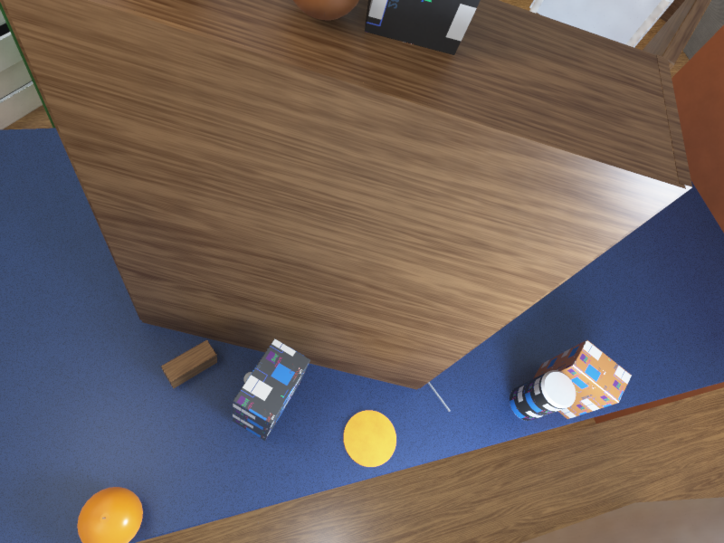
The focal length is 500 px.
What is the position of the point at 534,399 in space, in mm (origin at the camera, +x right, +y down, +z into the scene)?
(303, 225, 877)

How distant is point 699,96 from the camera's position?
133.1 cm

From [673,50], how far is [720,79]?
1061mm

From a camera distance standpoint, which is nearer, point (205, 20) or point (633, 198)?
point (205, 20)

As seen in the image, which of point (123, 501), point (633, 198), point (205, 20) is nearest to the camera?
point (205, 20)

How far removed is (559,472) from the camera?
5.680ft

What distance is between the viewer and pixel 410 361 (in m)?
0.805

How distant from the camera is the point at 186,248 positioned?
602 millimetres

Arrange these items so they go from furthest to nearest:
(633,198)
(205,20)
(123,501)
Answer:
1. (123,501)
2. (633,198)
3. (205,20)

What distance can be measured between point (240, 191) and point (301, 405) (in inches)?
19.49

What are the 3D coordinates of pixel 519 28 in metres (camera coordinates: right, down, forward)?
(0.134, -0.206, 0.423)

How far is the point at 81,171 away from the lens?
19.64 inches

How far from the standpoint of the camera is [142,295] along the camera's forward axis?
75.9cm

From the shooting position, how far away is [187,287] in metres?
0.702

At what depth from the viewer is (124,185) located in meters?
0.508

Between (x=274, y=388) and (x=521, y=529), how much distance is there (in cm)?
129.4

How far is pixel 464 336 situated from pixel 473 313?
2.88 inches

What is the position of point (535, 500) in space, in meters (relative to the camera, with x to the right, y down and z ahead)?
(0.579, 0.766, 1.668)

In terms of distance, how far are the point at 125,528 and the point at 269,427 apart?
0.228 m

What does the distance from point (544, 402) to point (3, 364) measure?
886 mm

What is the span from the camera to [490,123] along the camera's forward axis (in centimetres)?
36.2

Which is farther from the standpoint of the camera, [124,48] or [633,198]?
[633,198]

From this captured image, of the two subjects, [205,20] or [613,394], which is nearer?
[205,20]
